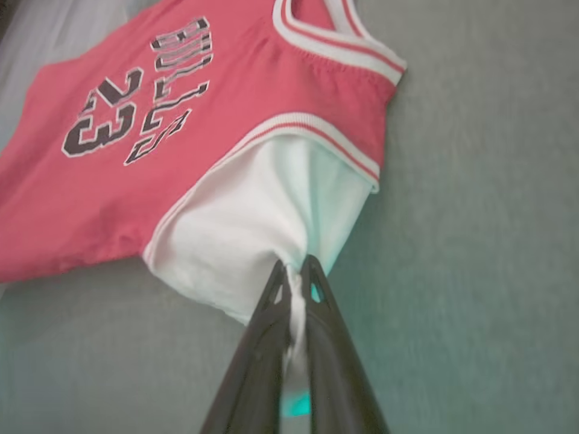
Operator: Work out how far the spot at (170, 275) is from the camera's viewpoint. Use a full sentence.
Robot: The camera sees the spot at (170, 275) at a depth of 5.8 inches.
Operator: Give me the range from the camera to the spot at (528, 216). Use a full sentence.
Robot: Looking through the camera, the spot at (528, 216) is about 5.5 inches away.
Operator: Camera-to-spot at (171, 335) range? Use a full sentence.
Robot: The range from the camera to the spot at (171, 335) is 7.6 inches.
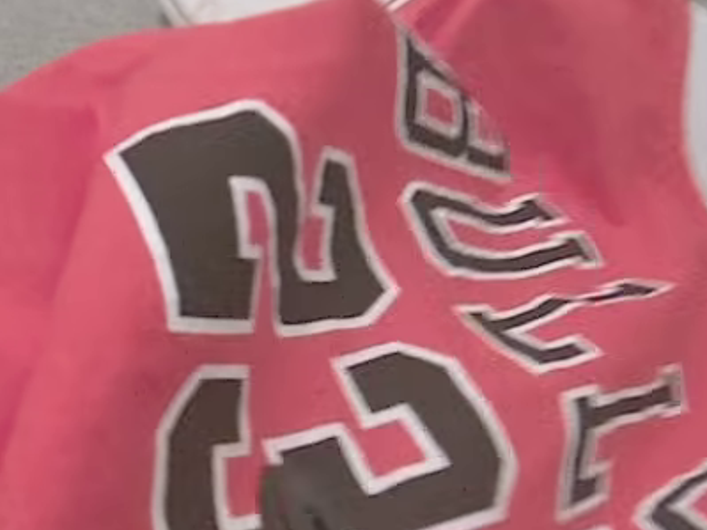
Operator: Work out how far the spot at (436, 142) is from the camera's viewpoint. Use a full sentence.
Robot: The camera sees the spot at (436, 142) at a depth of 9.2 inches.
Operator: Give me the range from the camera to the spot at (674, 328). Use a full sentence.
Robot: Looking through the camera, the spot at (674, 328) is about 9.5 inches away.
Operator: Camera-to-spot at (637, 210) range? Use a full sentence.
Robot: The range from the camera to the spot at (637, 210) is 10.9 inches.
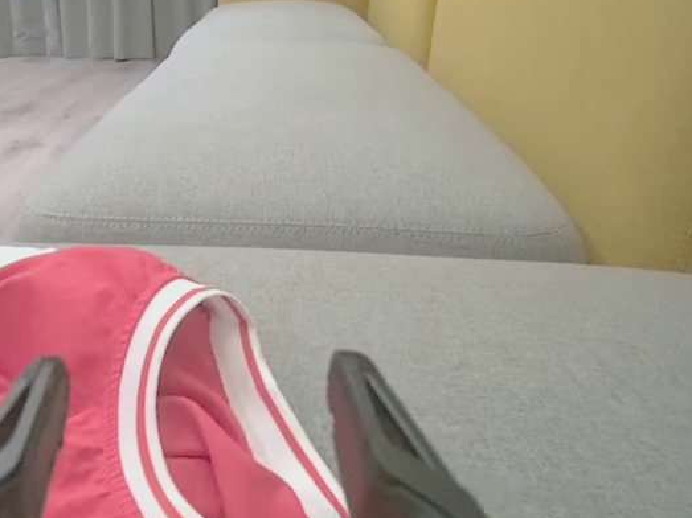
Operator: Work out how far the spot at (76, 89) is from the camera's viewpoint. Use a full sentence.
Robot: The camera sees the spot at (76, 89) at a depth of 107.9 inches.
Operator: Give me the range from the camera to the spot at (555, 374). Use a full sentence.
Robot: Looking through the camera, the spot at (555, 374) is about 12.8 inches away.
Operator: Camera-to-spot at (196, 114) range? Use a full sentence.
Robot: The range from the camera to the spot at (196, 114) is 31.8 inches.
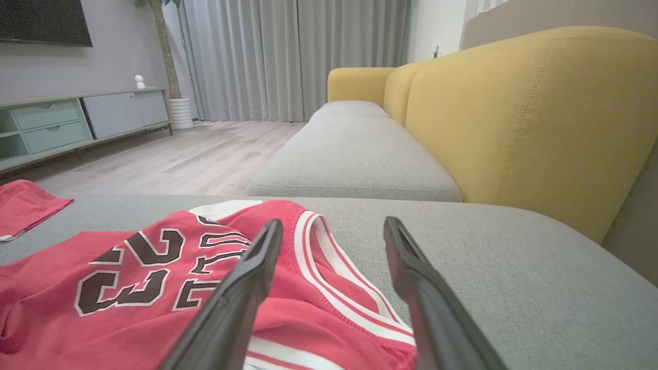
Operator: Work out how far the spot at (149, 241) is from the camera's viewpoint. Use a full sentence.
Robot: The camera sees the spot at (149, 241) at a depth of 9.9 inches.
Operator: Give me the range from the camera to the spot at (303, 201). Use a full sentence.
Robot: Looking through the camera, the spot at (303, 201) is about 17.5 inches away.
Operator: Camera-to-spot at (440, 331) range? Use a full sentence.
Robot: The range from the camera to the spot at (440, 331) is 2.4 inches.
